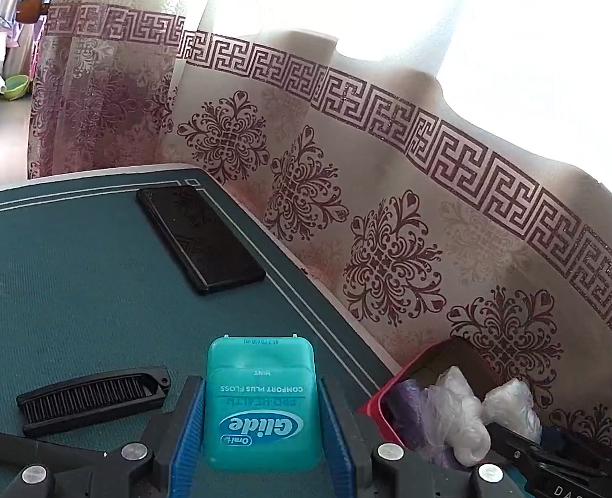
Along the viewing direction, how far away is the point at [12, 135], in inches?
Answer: The point at [12, 135] sits about 77.2 in away.
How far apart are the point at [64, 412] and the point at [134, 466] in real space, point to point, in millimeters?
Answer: 135 mm
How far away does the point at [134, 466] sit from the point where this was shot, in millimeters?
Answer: The depth is 60 mm.
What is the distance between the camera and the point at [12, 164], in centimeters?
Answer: It's 167.0 cm away.
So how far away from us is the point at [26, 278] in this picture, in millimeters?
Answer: Around 209 mm.
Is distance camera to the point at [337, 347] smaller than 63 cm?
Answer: yes
